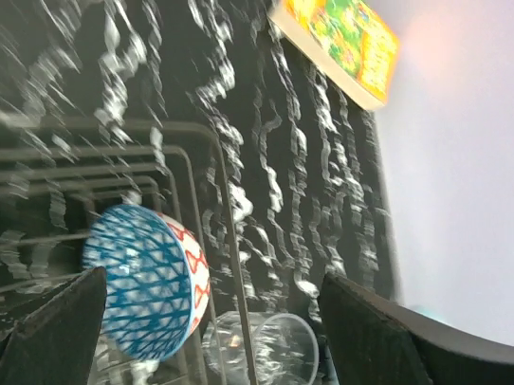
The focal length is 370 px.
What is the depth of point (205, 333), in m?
0.393
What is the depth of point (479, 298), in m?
0.503
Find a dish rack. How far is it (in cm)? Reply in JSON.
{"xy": [3, 210], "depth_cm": 30.9}
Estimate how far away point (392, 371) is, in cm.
8.7
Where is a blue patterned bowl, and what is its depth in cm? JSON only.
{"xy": [148, 318], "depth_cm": 26.7}
